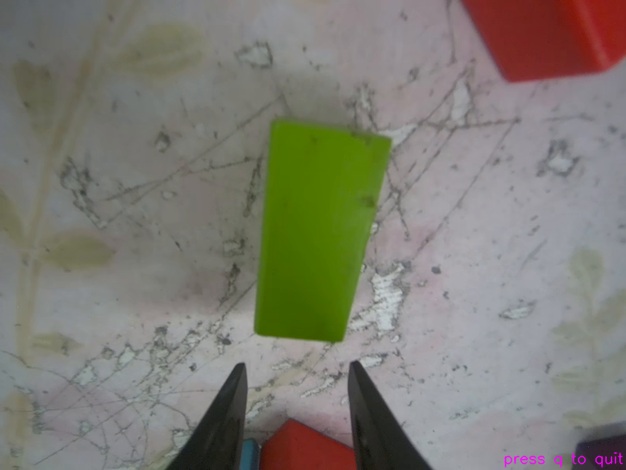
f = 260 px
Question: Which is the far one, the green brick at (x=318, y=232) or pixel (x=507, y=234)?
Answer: Pixel (x=507, y=234)

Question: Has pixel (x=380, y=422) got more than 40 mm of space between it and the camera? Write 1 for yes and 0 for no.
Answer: 1

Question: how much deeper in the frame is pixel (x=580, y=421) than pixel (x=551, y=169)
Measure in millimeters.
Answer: 59 mm

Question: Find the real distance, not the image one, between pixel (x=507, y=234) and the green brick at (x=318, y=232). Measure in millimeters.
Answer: 84 mm

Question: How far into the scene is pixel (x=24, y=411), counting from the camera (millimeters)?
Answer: 131 mm

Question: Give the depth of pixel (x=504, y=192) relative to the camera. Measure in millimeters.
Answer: 103 mm

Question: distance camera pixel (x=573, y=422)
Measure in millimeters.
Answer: 159 mm

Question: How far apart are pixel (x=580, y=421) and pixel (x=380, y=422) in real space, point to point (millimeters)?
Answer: 169 mm

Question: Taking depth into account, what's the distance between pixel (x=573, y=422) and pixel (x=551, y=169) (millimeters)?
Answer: 147 mm

